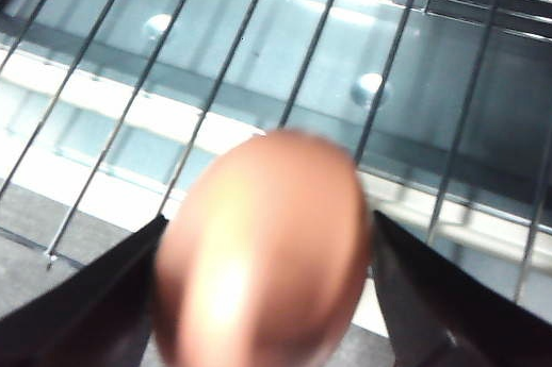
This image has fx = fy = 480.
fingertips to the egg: 34mm
